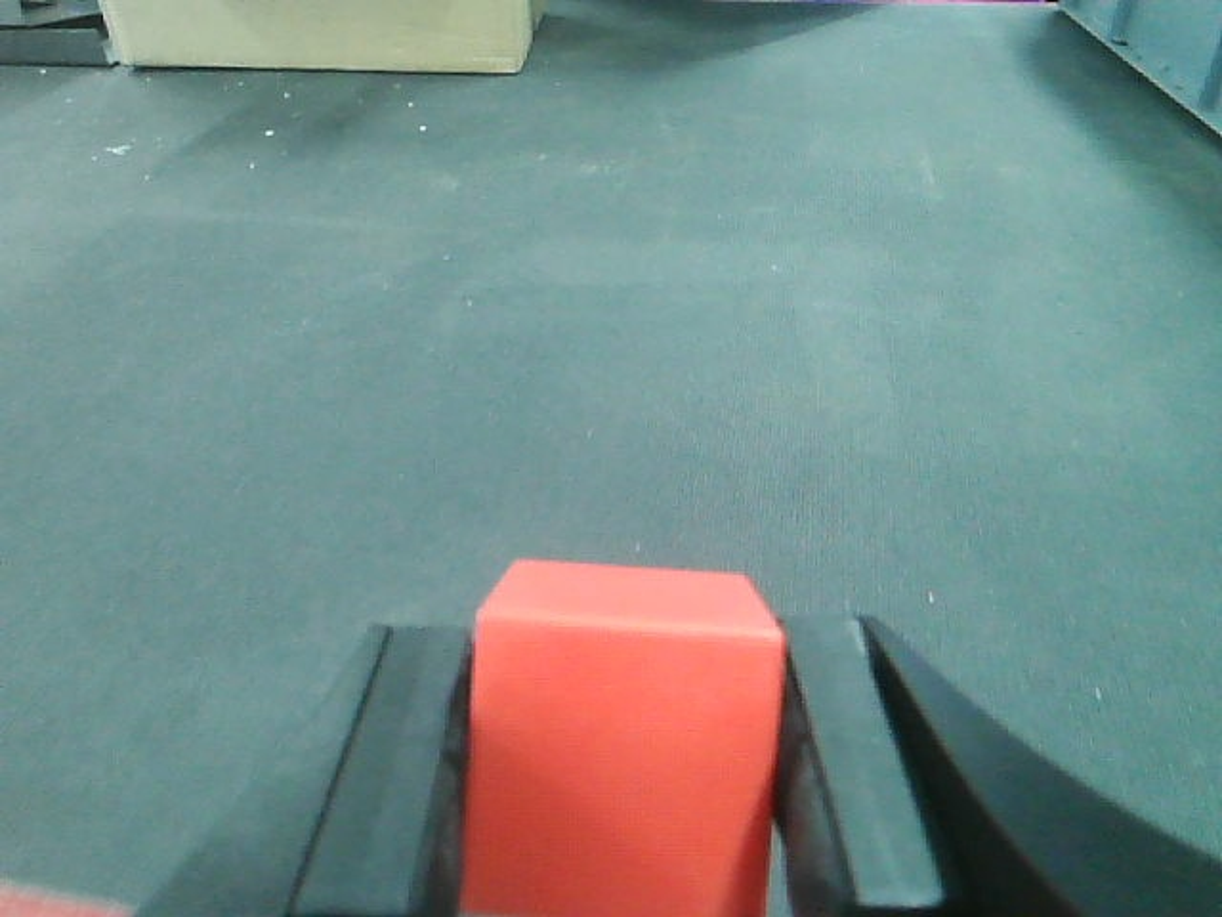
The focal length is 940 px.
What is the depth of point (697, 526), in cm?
46.9
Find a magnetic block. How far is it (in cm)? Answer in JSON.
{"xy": [625, 686], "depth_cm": 10.1}
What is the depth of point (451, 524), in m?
0.474
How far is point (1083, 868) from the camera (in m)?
0.068
